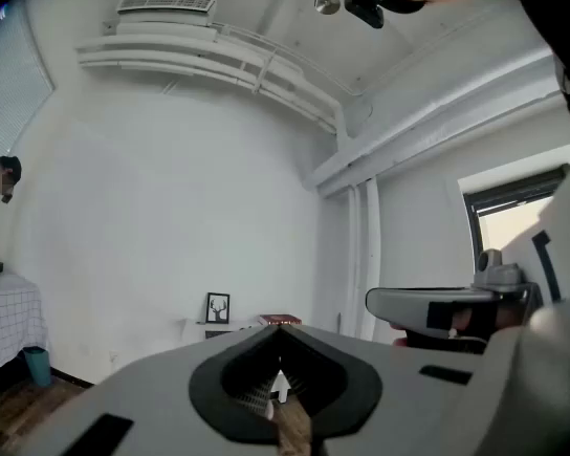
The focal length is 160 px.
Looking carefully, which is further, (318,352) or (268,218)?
(268,218)

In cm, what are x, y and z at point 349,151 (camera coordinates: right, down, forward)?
(46.9, -56.0, 107.0)

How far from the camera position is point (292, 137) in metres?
1.68

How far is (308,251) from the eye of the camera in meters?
1.42

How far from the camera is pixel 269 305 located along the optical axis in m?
1.13

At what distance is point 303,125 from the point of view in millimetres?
1838

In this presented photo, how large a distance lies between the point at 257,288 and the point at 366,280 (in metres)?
0.82

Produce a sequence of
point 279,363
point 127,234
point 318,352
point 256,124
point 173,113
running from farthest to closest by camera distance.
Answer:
point 256,124 → point 173,113 → point 127,234 → point 279,363 → point 318,352

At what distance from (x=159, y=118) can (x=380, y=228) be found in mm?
2173

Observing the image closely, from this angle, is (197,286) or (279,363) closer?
(279,363)

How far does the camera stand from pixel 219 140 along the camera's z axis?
1250 millimetres

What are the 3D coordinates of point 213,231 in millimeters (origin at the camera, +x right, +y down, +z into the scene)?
(-512, 17, 1064)

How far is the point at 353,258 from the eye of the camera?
121.5 cm

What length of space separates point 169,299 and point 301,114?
243.8 centimetres

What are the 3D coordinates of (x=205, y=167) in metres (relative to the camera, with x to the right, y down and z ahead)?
(-0.619, -0.495, 1.141)

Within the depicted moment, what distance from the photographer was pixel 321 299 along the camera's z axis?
1366mm

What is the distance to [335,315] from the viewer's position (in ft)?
4.61

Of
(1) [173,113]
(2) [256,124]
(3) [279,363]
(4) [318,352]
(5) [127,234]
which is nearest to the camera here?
(4) [318,352]

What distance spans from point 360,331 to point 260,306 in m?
0.79

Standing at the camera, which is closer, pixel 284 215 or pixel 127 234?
pixel 127 234

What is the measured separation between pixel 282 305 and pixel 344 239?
36.39 inches

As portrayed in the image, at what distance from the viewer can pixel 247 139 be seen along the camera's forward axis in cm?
138.9

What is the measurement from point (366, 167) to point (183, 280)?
1582 millimetres
